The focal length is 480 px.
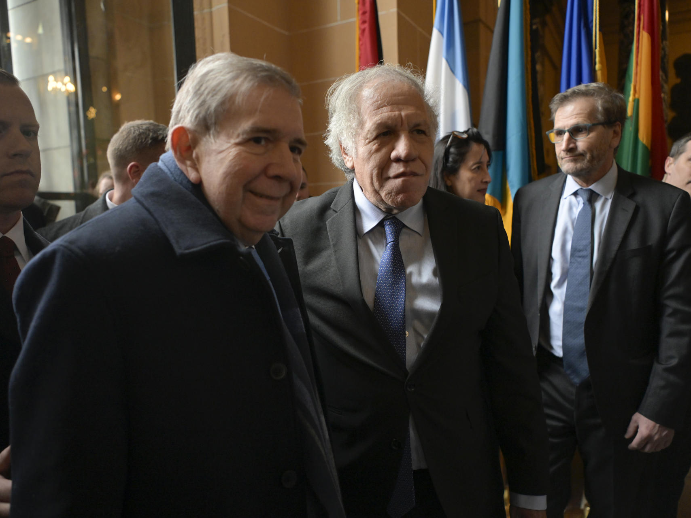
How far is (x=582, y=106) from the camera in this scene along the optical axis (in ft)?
7.26

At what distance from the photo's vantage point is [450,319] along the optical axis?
1.27 meters

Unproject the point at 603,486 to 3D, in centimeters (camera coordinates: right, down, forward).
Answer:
(111, 98, 208)

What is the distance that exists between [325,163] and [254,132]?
263 centimetres

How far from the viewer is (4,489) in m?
0.85

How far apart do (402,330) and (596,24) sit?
3021 mm

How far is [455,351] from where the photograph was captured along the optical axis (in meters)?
1.30

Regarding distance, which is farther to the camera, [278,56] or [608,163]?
[278,56]

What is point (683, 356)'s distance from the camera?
6.38 ft

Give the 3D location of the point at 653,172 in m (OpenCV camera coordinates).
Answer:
(2.05, -0.58, 3.24)

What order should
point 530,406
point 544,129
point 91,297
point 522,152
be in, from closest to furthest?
1. point 91,297
2. point 530,406
3. point 522,152
4. point 544,129

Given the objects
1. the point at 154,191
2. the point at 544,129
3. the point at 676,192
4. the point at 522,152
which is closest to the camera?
the point at 154,191

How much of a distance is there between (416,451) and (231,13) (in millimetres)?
2653

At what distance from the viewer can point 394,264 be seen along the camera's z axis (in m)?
1.35

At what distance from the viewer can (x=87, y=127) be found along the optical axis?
9.66 ft

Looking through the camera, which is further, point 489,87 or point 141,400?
point 489,87

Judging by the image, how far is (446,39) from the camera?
333cm

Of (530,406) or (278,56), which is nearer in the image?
(530,406)

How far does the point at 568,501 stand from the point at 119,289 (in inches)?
97.6

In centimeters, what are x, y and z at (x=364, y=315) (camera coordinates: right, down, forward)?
(5, 15, 127)

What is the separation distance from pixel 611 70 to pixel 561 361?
5.47 m

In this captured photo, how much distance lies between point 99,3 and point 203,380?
9.67 feet

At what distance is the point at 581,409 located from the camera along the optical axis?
2077mm
